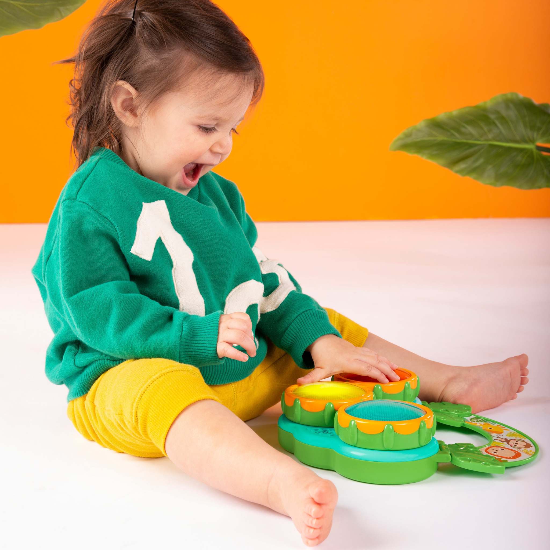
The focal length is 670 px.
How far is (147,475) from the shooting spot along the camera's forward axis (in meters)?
0.67

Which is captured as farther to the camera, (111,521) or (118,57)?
(118,57)

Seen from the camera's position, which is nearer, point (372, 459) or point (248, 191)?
point (372, 459)

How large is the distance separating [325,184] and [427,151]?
8.57 feet

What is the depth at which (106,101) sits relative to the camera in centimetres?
80

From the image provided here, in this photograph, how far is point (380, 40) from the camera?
11.7 ft

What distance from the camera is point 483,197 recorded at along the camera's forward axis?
368 centimetres

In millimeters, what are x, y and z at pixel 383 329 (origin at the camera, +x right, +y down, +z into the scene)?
(211, 105, 1294)

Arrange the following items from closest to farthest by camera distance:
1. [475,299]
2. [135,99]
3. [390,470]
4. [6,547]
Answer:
[6,547]
[390,470]
[135,99]
[475,299]

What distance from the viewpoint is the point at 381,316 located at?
4.58 ft

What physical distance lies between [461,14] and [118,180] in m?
3.25

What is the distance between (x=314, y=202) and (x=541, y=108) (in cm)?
267

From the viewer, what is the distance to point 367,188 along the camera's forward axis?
12.2ft

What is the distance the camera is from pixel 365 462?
2.09 ft

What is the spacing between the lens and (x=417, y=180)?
12.1 feet

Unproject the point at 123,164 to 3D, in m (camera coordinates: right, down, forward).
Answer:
(-0.18, -0.13, 0.79)

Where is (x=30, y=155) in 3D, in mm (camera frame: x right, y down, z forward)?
(-1265, -617, 3453)

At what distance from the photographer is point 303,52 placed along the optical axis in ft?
11.7

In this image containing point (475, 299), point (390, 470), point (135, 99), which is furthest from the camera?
point (475, 299)

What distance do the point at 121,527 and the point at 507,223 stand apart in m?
3.10

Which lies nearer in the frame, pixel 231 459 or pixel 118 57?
pixel 231 459

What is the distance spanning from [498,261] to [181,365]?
5.62 feet

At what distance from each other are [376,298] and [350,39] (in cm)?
238
